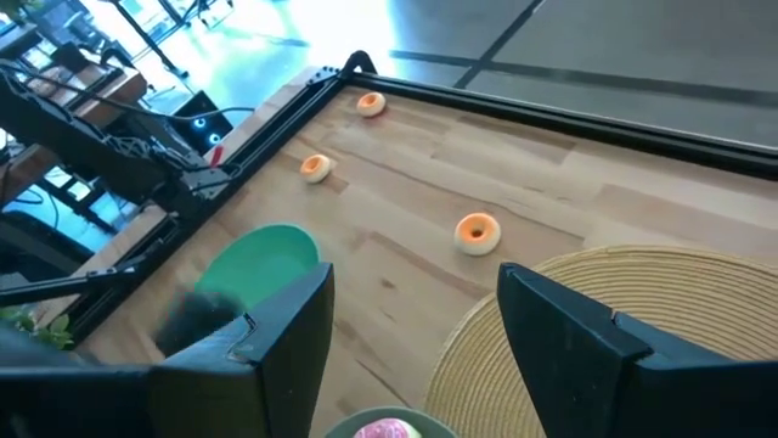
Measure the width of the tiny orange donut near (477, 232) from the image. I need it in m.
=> 0.047
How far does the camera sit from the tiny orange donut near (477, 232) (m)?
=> 0.433
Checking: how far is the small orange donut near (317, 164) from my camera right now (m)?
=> 0.607
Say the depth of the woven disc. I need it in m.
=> 0.321
